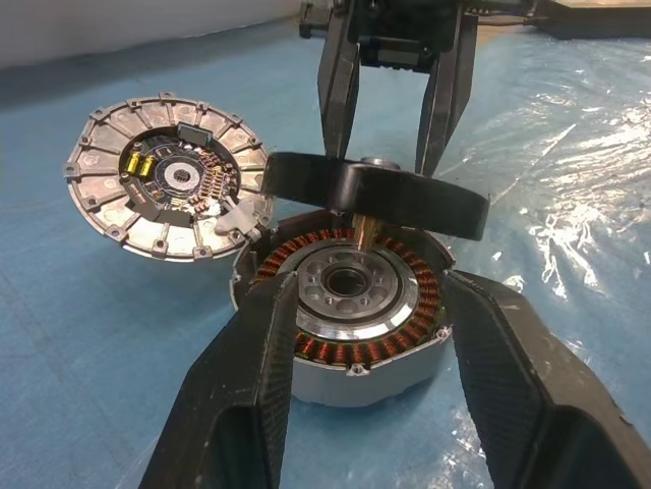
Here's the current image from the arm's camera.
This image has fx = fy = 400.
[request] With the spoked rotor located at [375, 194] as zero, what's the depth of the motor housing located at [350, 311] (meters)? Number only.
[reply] 0.040
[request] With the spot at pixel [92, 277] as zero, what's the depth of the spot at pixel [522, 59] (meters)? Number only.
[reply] 0.339
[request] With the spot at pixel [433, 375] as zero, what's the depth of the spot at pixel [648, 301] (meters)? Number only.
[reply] 0.032
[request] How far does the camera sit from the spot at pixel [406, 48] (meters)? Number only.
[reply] 0.175
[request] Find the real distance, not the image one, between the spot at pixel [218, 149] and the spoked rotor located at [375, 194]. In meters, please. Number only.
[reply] 0.114
